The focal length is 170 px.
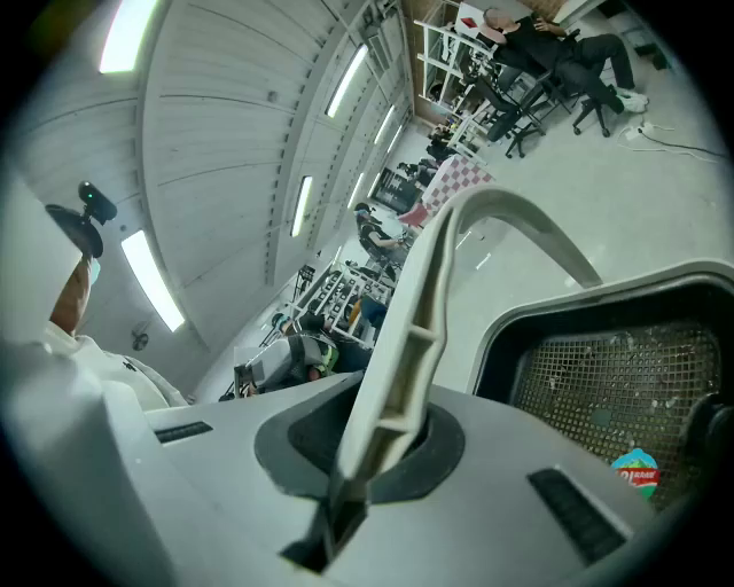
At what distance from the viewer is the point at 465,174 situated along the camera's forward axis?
110.6 cm

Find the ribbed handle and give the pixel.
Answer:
(413, 333)

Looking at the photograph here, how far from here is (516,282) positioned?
0.889m

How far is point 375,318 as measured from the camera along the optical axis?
6.844 ft

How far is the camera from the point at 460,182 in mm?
1154

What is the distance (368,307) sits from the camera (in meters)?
2.077

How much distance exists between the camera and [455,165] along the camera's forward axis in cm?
108.4
